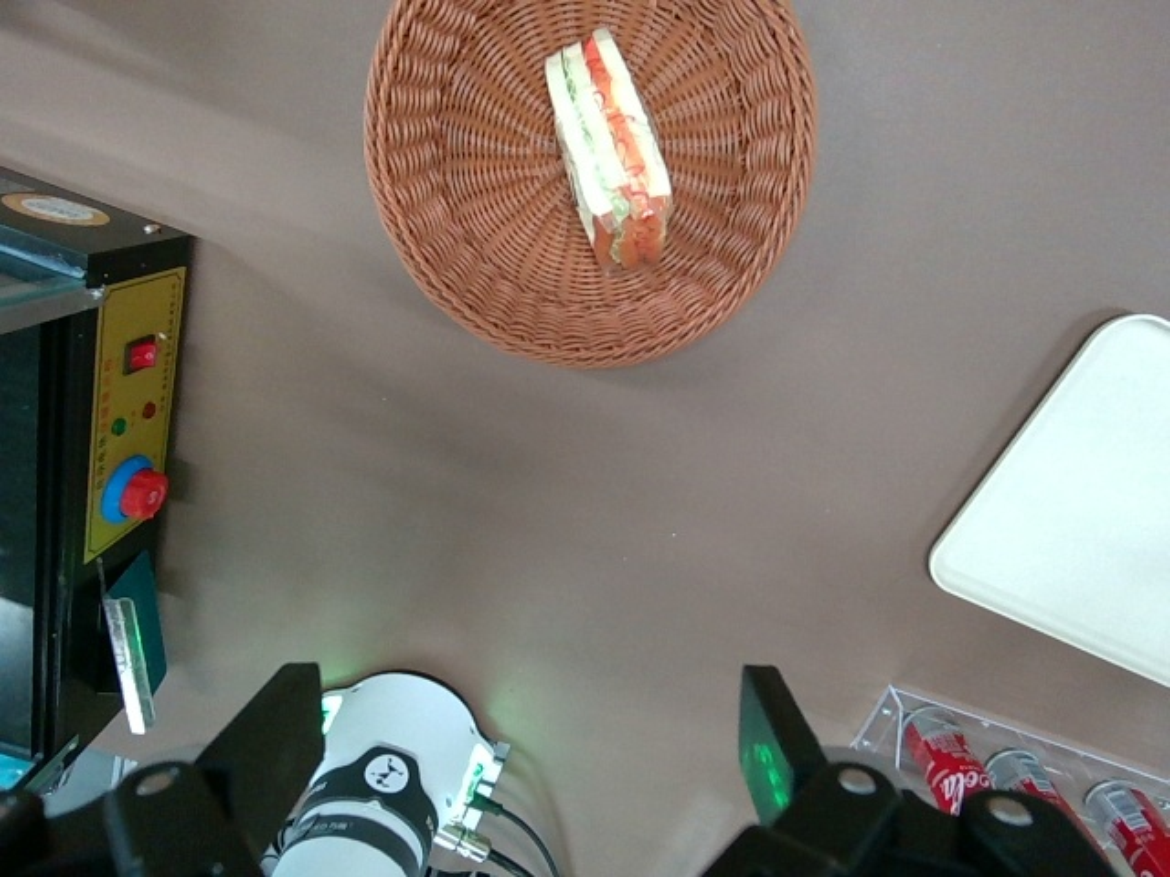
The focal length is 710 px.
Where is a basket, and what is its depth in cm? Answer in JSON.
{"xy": [459, 200], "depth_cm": 51.7}
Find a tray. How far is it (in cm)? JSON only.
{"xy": [1081, 532], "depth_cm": 59.4}
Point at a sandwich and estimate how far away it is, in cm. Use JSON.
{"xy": [607, 147], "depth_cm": 41.1}
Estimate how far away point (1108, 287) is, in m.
0.518
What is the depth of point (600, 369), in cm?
57.3
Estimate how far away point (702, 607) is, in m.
0.653
